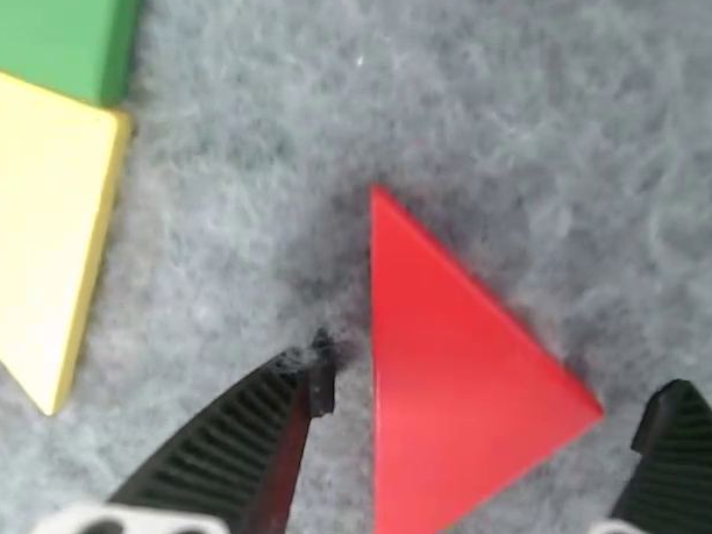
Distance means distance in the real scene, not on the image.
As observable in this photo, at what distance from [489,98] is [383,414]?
2.69 inches

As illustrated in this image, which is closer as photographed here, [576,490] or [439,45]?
[439,45]

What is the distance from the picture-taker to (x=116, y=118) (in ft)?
0.31

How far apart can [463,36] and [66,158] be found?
0.07 metres

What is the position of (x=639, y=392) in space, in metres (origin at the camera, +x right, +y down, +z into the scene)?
(0.063, 0.028, 0.116)

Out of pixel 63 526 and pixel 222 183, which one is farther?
pixel 222 183

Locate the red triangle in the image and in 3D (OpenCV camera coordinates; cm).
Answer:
(454, 386), at (2.1, 2.5, 11.0)

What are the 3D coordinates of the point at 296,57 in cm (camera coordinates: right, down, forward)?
(-1.1, -3.7, 9.4)

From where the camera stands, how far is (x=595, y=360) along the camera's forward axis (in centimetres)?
11.4

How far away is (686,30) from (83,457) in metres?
0.16

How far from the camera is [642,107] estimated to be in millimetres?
94

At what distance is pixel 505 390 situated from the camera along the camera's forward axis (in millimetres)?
109

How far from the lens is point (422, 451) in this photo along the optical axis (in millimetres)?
117

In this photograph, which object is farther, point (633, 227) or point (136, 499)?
point (633, 227)

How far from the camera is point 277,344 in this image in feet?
0.38

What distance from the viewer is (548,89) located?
0.09 m

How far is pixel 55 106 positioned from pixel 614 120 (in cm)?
9.9

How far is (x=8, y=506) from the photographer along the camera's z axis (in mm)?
138
